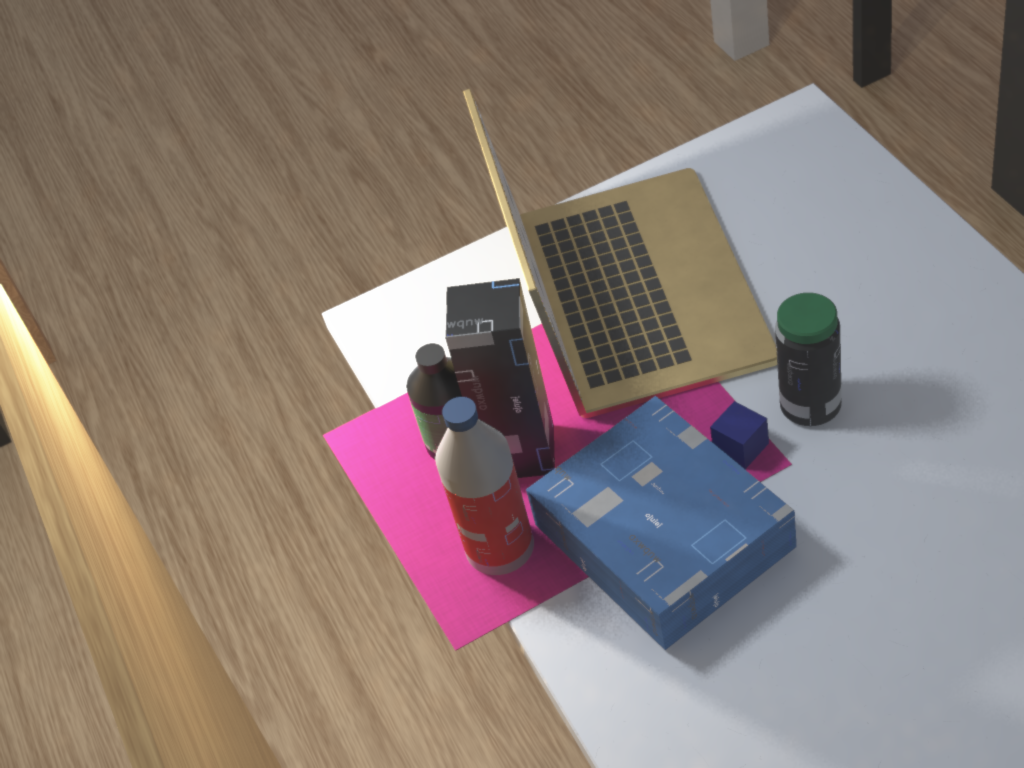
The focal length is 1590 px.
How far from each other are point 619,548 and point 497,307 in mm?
250

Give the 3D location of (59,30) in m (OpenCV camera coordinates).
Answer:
(-1.090, -0.852, 3.838)

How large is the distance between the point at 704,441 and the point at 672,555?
5.31 inches

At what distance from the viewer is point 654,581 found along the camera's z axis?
144.4cm

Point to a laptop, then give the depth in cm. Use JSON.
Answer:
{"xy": [635, 288], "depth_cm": 175.4}

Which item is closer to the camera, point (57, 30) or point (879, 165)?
point (879, 165)

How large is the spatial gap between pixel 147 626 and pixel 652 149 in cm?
200.7

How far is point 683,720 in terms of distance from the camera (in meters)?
1.417

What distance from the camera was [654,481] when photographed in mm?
1517

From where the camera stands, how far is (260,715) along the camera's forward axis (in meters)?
2.490

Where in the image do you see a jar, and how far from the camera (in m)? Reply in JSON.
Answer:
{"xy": [809, 359], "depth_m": 1.524}

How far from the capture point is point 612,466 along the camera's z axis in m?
1.537

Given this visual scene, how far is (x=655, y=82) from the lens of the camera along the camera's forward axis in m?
3.337

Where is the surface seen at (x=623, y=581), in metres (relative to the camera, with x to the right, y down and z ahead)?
(0.102, 0.180, 1.450)

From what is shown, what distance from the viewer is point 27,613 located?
106.22 inches

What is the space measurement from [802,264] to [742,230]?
0.289ft

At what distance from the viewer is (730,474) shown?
1508mm

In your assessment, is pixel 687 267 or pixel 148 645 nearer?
pixel 148 645

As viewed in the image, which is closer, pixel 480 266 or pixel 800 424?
pixel 800 424
